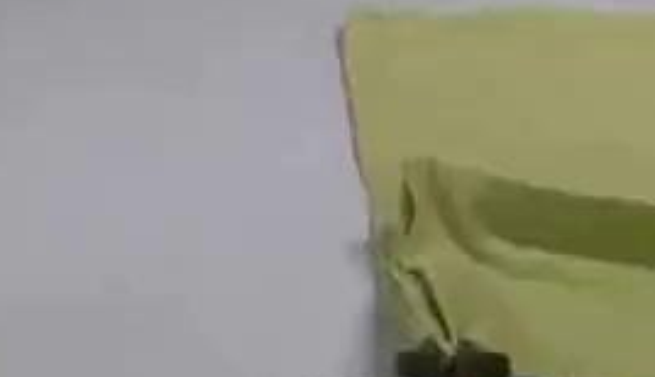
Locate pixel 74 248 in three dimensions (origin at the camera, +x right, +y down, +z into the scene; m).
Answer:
(-0.092, 0.022, 0.306)

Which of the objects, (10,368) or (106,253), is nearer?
(10,368)

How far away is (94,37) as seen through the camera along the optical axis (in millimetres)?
471

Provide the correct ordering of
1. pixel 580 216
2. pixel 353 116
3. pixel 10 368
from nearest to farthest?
pixel 10 368 → pixel 580 216 → pixel 353 116

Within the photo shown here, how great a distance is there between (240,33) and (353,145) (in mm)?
147

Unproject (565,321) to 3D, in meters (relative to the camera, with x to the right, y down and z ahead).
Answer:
(0.076, 0.042, 0.252)

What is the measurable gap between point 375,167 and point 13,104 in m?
0.189

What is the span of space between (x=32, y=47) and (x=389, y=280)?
289 millimetres

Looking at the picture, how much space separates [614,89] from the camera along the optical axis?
0.387 meters

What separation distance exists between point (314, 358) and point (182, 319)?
0.156ft

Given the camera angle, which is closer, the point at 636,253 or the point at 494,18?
the point at 636,253

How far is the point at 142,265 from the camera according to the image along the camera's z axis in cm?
29.6

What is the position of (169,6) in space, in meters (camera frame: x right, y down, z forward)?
(-0.097, -0.114, 0.513)

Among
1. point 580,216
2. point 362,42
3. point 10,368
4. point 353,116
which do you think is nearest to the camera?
point 10,368

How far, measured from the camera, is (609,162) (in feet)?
1.097

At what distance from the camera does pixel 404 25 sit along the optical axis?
45.1 centimetres

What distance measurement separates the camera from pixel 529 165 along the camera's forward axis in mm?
335

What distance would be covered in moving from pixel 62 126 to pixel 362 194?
0.497ft

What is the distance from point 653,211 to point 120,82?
271mm

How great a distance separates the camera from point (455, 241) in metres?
0.291

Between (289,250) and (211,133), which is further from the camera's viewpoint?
(211,133)

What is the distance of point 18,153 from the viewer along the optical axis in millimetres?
367

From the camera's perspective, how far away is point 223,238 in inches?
12.06
